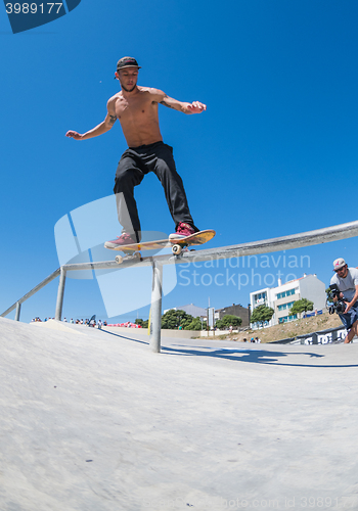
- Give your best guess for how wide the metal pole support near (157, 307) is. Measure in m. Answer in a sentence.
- The breadth of the metal pole support near (157, 307) is about 0.06 m.
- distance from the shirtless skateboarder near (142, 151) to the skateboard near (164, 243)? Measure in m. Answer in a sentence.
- The real-world distance between the shirtless skateboarder near (142, 151) and the skateboard near (164, 243) is approximately 0.80 m.
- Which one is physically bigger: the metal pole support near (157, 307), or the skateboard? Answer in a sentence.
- Measured along its longest side, the larger of the metal pole support near (157, 307) and the skateboard is the skateboard.
